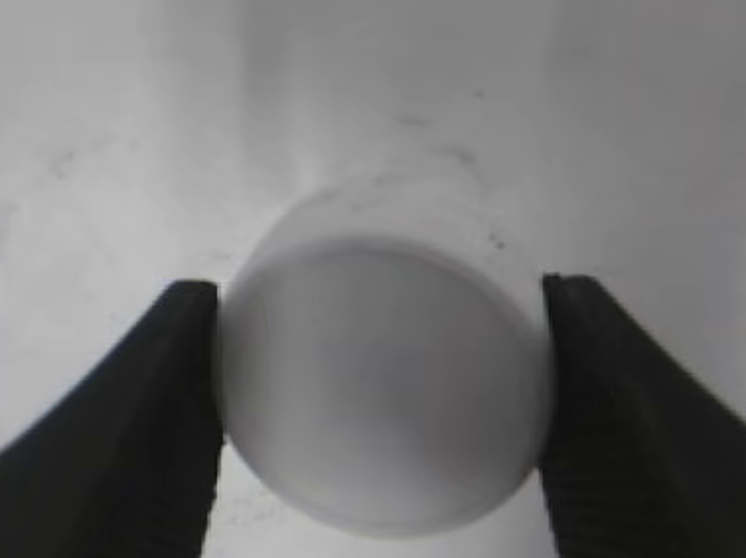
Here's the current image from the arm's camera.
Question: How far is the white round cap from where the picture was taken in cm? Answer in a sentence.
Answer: Its depth is about 10.4 cm.

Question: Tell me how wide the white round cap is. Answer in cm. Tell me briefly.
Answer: Close to 3.7 cm.

